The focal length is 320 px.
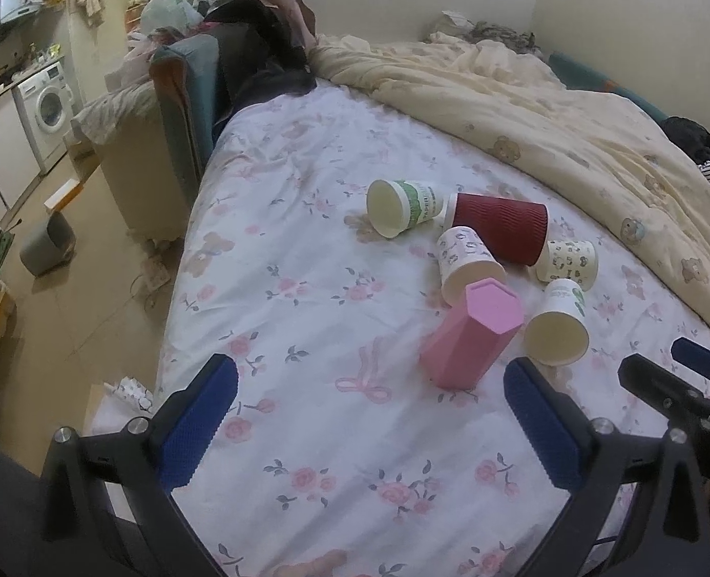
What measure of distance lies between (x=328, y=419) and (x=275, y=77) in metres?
0.938

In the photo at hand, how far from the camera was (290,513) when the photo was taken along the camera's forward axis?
18.0 centimetres

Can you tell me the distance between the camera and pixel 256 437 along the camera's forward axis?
0.213m

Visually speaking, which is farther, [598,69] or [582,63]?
[582,63]

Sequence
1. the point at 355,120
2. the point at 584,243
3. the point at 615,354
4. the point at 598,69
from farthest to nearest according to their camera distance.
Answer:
the point at 598,69
the point at 355,120
the point at 584,243
the point at 615,354

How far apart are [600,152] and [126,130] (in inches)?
43.67

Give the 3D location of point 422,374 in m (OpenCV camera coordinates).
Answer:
(0.061, 0.080, 0.278)

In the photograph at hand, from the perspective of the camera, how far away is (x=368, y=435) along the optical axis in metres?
0.235

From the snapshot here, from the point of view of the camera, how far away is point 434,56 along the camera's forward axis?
96.2 centimetres

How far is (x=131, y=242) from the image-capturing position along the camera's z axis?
99.9cm

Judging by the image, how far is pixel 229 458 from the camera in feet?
0.638

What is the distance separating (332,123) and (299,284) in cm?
39.9

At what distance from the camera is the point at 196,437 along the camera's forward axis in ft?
0.254

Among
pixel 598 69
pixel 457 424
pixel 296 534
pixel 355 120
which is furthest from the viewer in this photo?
pixel 598 69

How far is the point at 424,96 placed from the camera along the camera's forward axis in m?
0.589

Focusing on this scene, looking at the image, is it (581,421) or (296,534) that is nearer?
(581,421)

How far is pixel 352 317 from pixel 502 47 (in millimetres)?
1332

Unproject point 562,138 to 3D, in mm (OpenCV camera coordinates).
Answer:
(439, -312, 506)

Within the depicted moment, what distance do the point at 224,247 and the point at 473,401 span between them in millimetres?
303

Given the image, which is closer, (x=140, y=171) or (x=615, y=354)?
(x=615, y=354)

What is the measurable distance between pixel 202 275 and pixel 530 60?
4.827 ft

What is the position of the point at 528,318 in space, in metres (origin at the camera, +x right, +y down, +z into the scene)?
(0.197, 0.036, 0.320)

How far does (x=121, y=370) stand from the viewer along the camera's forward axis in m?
0.712
